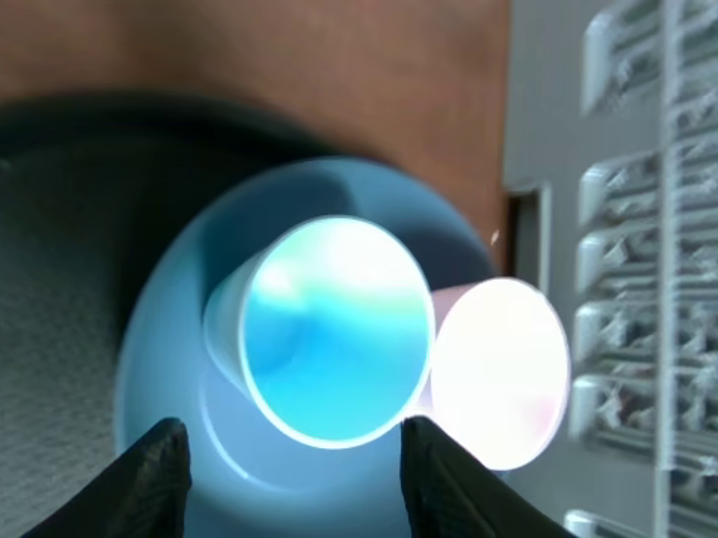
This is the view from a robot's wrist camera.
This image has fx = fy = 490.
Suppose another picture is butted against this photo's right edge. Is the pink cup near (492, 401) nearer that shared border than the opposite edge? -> yes
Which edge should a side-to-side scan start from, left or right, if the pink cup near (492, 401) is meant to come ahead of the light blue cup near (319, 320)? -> right
